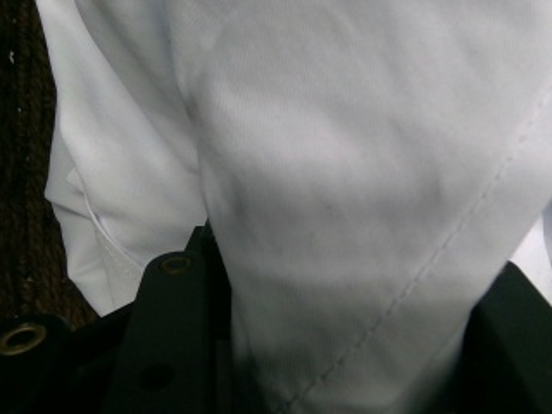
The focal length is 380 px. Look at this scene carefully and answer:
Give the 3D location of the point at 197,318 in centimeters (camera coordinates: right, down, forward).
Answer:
(-1.3, 1.9, 6.3)

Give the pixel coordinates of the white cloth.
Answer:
[337, 173]

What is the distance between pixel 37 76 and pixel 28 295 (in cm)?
9.3

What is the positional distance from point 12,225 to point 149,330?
4.93 inches

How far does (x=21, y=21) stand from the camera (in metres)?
0.163

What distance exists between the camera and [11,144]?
153 millimetres

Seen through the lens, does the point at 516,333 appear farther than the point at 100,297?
No

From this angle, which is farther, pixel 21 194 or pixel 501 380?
pixel 21 194

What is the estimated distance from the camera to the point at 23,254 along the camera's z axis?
156 mm

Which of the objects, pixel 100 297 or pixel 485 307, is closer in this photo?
pixel 485 307

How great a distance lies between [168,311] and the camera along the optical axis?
0.211ft

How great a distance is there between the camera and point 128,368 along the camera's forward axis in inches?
2.08

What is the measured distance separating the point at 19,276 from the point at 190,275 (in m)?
0.118

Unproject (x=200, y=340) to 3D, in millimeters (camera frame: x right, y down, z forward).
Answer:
(-12, 21, 58)

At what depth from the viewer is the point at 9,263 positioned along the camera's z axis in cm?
14.7

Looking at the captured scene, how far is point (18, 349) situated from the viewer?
2.30 inches

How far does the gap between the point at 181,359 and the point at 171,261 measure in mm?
29

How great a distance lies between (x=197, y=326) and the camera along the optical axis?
0.061 m
